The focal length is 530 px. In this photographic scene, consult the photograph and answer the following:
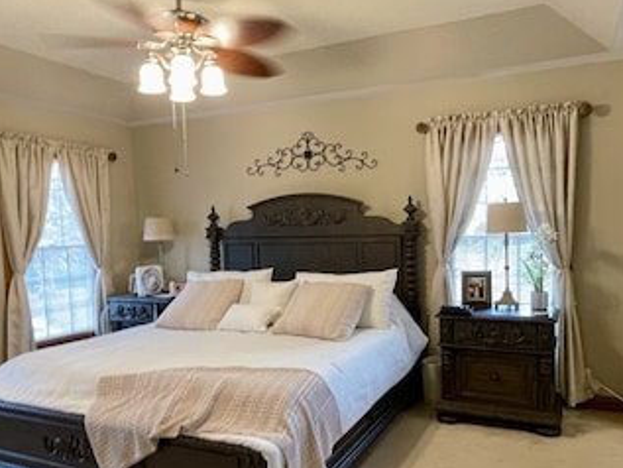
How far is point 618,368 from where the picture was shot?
3.69 metres

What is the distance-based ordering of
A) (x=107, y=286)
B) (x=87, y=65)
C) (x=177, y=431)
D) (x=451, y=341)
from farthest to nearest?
(x=107, y=286) > (x=87, y=65) > (x=451, y=341) > (x=177, y=431)

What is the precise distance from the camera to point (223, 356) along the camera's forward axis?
9.97 feet

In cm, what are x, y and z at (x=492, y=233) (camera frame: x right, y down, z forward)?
(125, 0, 360)

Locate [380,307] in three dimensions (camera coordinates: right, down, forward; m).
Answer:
(0.50, 0.53, 3.76)

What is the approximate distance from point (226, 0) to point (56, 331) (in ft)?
11.1

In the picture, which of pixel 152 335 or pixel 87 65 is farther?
pixel 87 65

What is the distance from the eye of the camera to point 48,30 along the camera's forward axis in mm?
3647

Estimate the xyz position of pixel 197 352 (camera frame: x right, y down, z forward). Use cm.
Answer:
(-66, 70, 314)

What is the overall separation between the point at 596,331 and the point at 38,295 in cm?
461

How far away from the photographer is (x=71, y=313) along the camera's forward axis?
510cm

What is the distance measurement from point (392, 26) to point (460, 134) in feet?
3.25

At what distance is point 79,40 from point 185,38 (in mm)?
1364

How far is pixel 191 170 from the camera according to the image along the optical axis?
17.7ft

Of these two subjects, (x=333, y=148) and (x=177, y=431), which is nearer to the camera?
(x=177, y=431)

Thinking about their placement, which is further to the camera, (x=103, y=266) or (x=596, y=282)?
(x=103, y=266)

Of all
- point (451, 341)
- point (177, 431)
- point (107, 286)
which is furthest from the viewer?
point (107, 286)

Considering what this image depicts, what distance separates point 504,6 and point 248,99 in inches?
94.0

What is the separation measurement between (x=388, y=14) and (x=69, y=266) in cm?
363

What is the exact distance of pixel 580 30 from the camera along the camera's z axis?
3.43 m

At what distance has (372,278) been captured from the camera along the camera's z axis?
12.9ft

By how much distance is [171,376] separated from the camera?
8.51 ft

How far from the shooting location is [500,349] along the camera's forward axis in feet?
11.5
